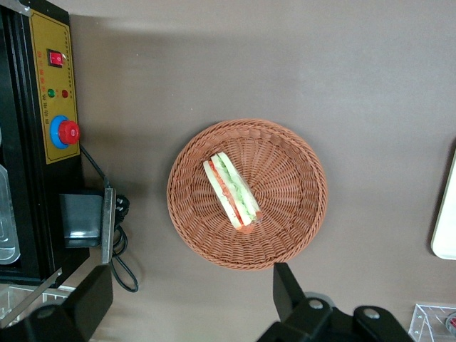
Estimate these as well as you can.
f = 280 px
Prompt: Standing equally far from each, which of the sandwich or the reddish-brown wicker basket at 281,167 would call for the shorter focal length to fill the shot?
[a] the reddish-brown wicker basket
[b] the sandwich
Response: a

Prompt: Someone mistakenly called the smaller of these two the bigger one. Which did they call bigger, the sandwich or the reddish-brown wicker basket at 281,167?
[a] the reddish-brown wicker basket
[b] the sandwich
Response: b

